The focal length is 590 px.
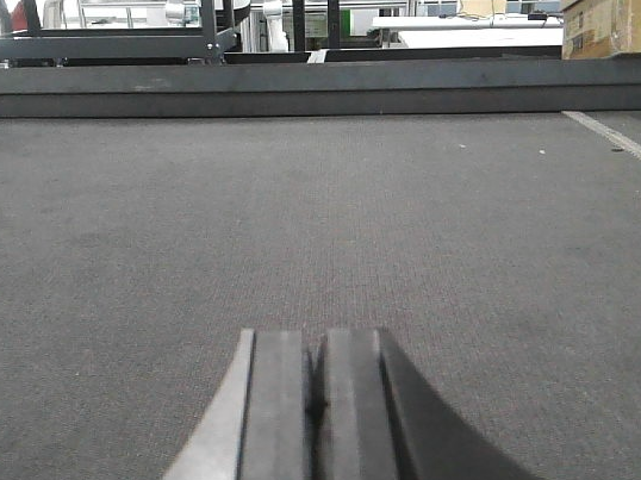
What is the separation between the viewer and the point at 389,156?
28.57 inches

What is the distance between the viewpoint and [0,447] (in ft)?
0.984

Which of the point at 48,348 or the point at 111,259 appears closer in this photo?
the point at 48,348

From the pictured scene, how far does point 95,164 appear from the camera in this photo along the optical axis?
0.720 metres

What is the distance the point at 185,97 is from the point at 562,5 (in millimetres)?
699

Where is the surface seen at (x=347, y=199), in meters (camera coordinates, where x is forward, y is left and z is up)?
(0.600, -0.027, 0.042)

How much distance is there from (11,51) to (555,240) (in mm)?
1569

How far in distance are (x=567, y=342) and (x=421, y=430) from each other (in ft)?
1.042

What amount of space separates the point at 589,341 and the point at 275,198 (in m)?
0.335

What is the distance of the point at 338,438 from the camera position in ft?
0.281

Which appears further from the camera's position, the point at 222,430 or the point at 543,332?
the point at 543,332

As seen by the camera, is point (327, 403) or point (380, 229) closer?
point (327, 403)

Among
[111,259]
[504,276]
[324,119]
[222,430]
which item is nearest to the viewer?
[222,430]

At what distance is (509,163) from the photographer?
0.684 meters

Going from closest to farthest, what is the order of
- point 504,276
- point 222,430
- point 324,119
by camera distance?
point 222,430
point 504,276
point 324,119

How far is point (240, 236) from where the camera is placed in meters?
0.524

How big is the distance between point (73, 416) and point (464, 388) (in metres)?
0.212

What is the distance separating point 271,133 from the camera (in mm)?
829

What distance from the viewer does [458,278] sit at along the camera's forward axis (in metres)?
0.446

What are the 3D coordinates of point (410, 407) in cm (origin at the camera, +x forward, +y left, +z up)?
(9.0, -1.3, -2.5)

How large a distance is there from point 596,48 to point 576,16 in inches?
4.52

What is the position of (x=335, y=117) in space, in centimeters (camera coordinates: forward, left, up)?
(90.8, -2.3, 19.1)

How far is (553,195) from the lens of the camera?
1.938 ft
